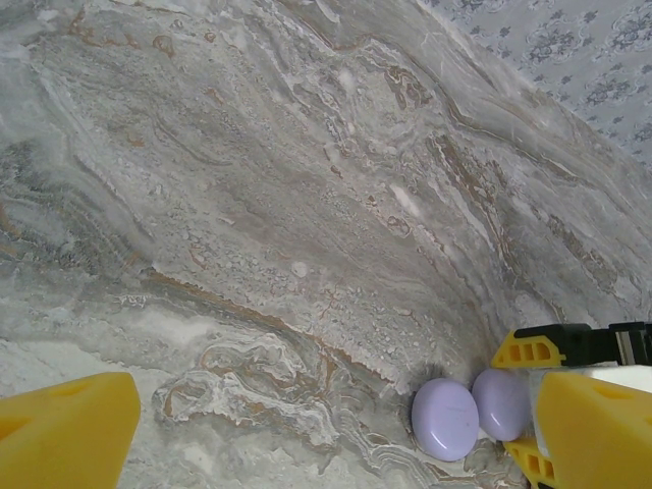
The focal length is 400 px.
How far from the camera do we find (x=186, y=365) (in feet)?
0.665

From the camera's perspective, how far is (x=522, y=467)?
27.0cm

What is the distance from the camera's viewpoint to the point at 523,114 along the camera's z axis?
452 mm

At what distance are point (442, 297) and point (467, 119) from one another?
0.632ft

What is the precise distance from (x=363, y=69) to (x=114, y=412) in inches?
12.71

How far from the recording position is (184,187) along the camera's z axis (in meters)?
0.230

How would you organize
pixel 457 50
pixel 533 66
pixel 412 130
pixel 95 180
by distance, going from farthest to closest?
pixel 533 66 > pixel 457 50 > pixel 412 130 > pixel 95 180

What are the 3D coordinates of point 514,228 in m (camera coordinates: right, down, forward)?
(0.181, -0.015, 0.378)

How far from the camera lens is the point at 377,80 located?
0.343 m

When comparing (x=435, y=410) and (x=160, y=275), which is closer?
(x=160, y=275)

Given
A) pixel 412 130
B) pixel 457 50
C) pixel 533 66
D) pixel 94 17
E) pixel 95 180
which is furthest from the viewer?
pixel 533 66

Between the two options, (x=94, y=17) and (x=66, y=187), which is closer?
(x=66, y=187)

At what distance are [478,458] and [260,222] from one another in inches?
8.73

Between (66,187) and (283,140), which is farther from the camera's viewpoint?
(283,140)

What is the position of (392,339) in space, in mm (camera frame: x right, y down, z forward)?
(47, 64, 270)

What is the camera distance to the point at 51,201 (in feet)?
0.637

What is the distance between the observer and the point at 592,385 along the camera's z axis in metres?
0.077

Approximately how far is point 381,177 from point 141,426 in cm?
22.7

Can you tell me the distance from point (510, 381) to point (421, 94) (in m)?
0.255

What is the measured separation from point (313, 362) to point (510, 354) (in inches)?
5.61

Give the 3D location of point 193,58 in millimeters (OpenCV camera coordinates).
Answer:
(-85, -121, 259)

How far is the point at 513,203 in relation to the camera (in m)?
0.389

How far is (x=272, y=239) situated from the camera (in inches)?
9.76
